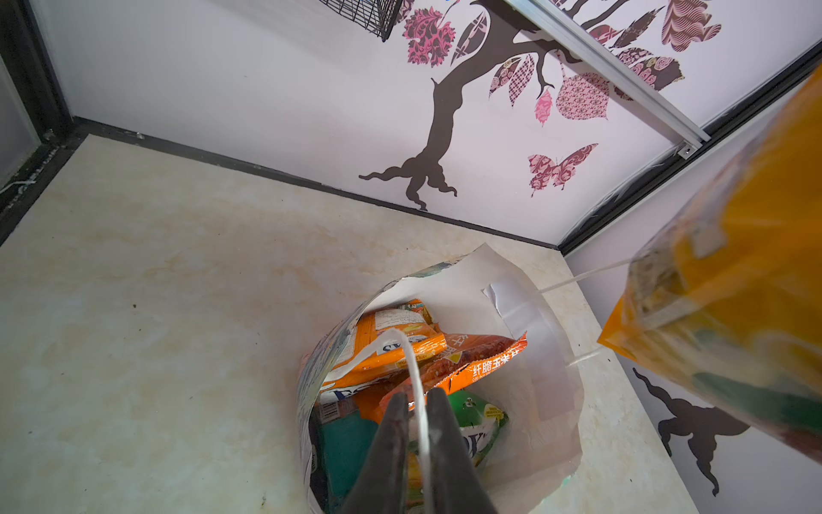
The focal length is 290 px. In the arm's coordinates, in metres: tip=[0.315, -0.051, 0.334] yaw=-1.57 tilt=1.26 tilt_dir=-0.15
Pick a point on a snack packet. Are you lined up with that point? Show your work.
Snack packet: at (472, 356)
Spot straight below the gripper: (279, 499)
Gap right in the picture: about 0.094 m
Gap up in the picture: about 0.069 m
Picture right, in the arm's axes = (cos(yaw), sin(yaw)) = (cos(-1.57), sin(-1.57)) = (0.001, -1.000)
Picture up, in the arm's axes = (-sin(yaw), cos(yaw)) = (1.000, 0.001)
Move = gap right * picture right + gap up * picture up = 0.094 * (0.001, -1.000) + 0.069 * (1.000, 0.001) = (0.069, -0.094) m
Goal = tip + move = (0.315, -0.051) + (0.069, -0.094) = (0.384, -0.145) m
Distance to move = sqrt(0.069^2 + (-0.094)^2) = 0.117 m
Lined up (within 0.02 m)? 0.117 >= 0.02, so no
